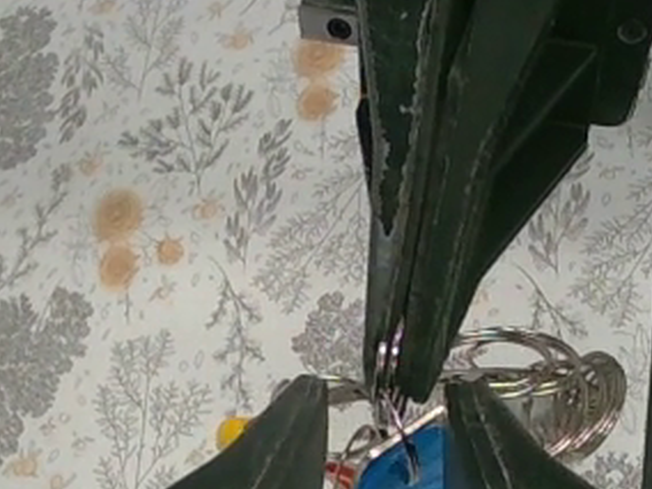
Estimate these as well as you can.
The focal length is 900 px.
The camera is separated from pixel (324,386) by 13.9cm.
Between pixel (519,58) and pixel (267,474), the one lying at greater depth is pixel (519,58).
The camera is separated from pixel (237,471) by 9.9cm.
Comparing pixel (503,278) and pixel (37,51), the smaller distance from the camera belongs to pixel (503,278).
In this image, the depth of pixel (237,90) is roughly 65.6cm.
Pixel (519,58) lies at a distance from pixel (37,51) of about 66.0cm.
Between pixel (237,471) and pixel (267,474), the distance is 0.4cm.
